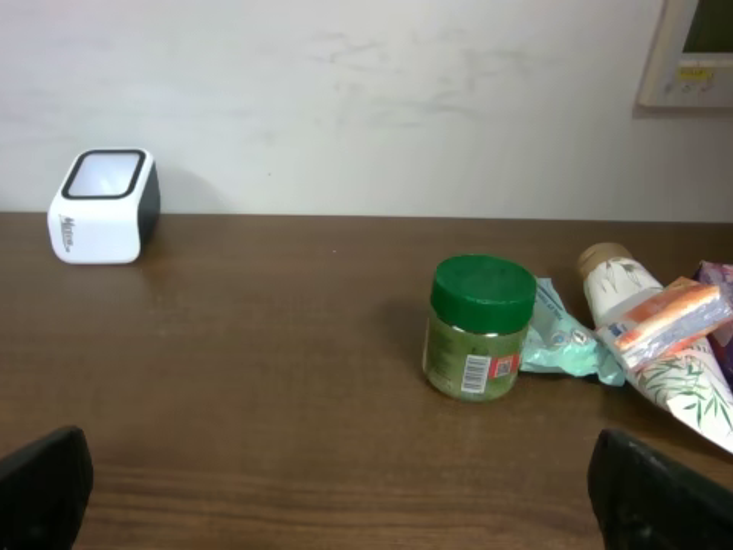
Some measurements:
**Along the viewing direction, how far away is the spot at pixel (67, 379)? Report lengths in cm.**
35.0 centimeters

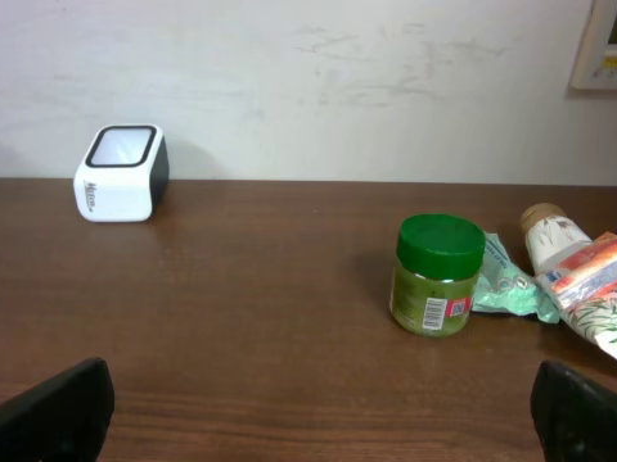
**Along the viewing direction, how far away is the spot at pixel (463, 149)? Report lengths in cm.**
60.7 centimeters

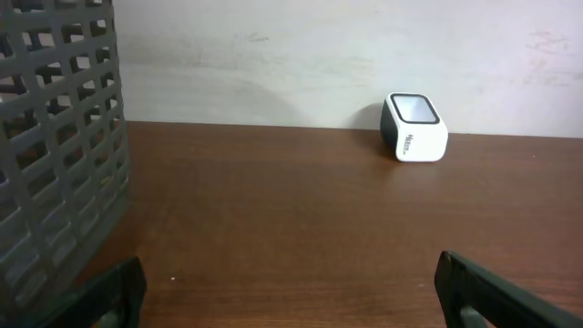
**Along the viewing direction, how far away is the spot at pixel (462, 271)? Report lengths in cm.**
8.1 centimeters

